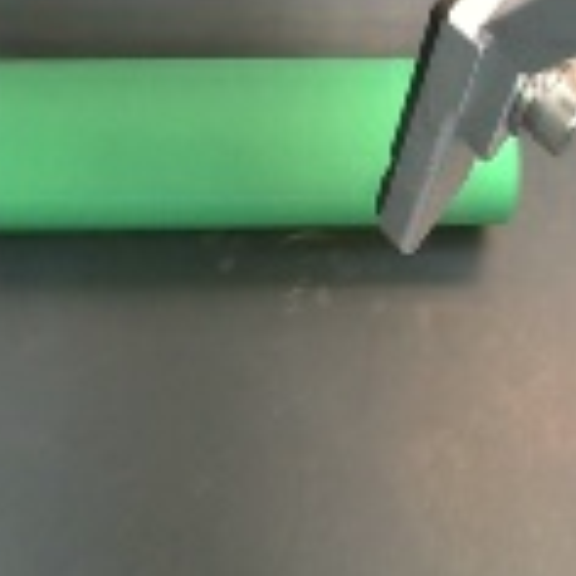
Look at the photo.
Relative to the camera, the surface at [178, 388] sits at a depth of 203 mm.
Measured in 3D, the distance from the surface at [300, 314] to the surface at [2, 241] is 87 mm.
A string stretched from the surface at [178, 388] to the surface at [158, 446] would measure 13 mm.
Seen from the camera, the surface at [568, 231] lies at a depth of 241 mm.
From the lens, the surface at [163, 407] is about 200 mm away.
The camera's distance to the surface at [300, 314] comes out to 218 mm.
